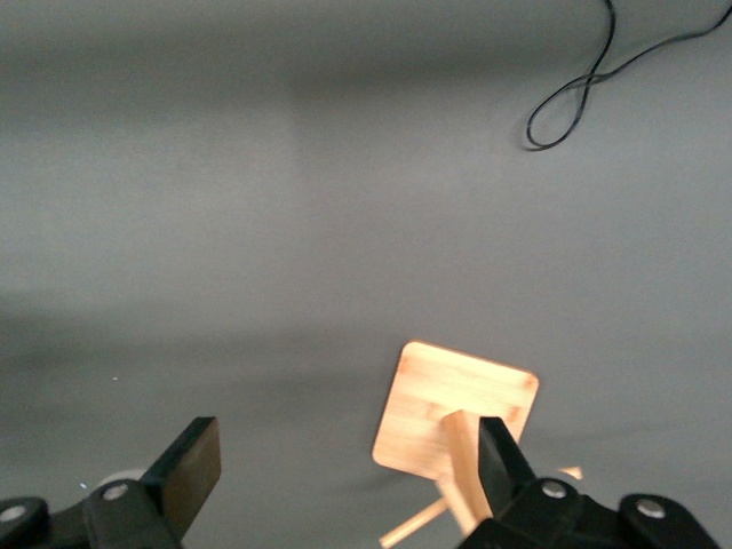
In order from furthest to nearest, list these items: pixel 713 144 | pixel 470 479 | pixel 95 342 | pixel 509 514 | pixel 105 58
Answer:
1. pixel 95 342
2. pixel 105 58
3. pixel 713 144
4. pixel 470 479
5. pixel 509 514

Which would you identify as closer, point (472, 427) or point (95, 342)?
point (472, 427)

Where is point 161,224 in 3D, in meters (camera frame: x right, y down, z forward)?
(-0.246, -0.061, 0.524)

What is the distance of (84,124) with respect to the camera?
513 mm

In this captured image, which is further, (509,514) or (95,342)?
(95,342)

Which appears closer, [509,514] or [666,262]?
[509,514]

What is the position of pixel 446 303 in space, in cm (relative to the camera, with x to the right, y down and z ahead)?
(9.0, 3.2, 51.4)

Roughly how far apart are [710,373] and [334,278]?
0.447 meters

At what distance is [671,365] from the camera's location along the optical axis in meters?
0.506

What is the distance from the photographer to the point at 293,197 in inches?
20.02

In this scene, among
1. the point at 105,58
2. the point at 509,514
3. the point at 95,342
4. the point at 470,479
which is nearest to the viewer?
the point at 509,514

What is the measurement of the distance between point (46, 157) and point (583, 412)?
70.8 centimetres

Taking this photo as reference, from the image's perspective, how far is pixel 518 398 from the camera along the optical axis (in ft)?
1.685

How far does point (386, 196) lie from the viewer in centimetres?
50.1

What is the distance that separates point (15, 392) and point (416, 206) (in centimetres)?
56.8

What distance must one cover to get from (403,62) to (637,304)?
377mm

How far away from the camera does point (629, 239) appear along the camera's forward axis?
1.604 ft

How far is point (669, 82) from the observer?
46.3 centimetres

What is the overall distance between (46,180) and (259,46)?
303 mm

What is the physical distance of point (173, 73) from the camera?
1.633 ft

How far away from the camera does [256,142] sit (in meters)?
0.502

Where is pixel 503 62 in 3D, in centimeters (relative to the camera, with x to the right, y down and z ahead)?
(14.5, -22.9, 47.1)

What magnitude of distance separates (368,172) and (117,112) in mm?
301
